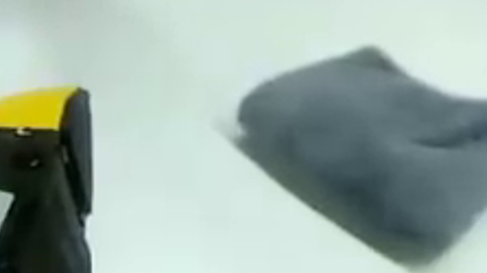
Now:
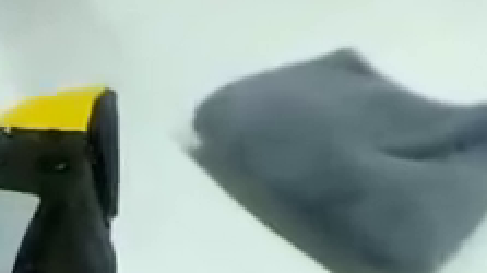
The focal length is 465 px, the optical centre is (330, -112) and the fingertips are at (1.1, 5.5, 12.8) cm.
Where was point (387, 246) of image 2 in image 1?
[414, 221]
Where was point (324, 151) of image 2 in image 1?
[360, 141]
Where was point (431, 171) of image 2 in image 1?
[450, 158]
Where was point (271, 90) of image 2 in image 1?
[311, 86]
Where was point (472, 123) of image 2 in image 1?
[484, 116]
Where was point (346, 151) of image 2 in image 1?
[379, 141]
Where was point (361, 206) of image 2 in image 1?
[392, 188]
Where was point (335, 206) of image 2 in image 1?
[371, 187]
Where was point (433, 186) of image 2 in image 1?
[452, 171]
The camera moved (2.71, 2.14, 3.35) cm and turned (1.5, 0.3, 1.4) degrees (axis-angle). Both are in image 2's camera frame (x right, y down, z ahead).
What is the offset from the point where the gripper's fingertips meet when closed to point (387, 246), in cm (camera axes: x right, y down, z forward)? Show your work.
Match in image 1: (414, 221)
Lens distortion: too large to triangulate
Depth ≈ 19.0 cm
Right of the camera ≈ 3.0 cm
Down from the camera ≈ 18.9 cm
From the fingertips = (right, down, depth) - fingertips = (3.0, 18.9, 19.0) - (1.1, 5.5, 12.8) = (1.9, 13.4, 6.2) cm
Would closing now pinch that exact spot? no
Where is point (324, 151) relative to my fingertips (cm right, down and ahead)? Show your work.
Match in image 1: (360, 141)
Lens distortion: too large to triangulate
Depth ≈ 25.9 cm
Right of the camera ≈ -0.4 cm
Down from the camera ≈ 16.6 cm
From the fingertips = (right, down, depth) - fingertips = (-0.4, 16.6, 25.9) - (1.1, 5.5, 12.8) = (-1.5, 11.1, 13.1) cm
Would closing now pinch that exact spot? no
